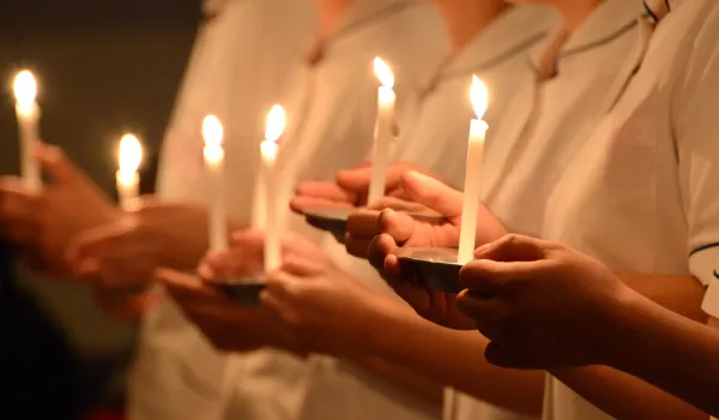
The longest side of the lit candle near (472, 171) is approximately 0.15 metres.
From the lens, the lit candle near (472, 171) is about 1.24 metres away.
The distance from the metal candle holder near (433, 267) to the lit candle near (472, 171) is 0.08 metres.
